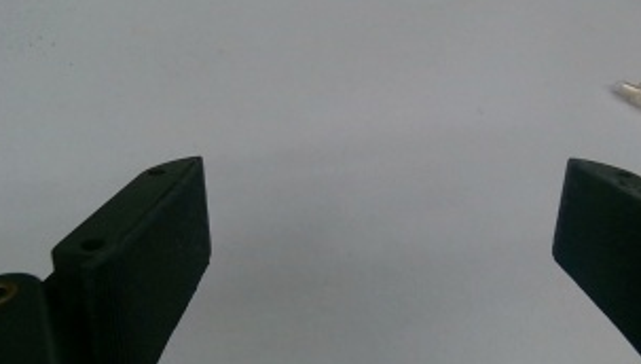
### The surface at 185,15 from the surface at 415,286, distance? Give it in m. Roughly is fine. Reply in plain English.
About 0.18 m.

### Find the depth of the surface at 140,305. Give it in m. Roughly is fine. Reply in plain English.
Looks like 0.08 m.

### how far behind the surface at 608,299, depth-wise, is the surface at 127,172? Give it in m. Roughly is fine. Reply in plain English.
Close to 0.12 m.

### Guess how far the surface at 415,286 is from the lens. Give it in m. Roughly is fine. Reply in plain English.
It's about 0.19 m away.

